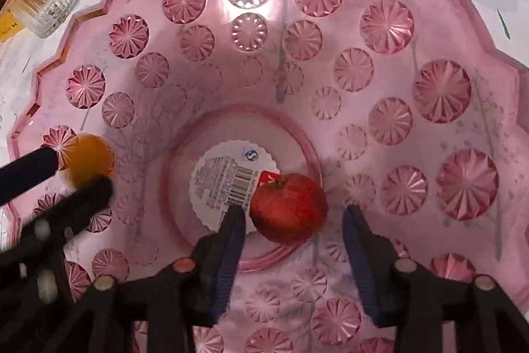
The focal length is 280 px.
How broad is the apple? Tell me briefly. About 3.5 centimetres across.
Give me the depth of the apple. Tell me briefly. Roughly 11.5 centimetres from the viewpoint.
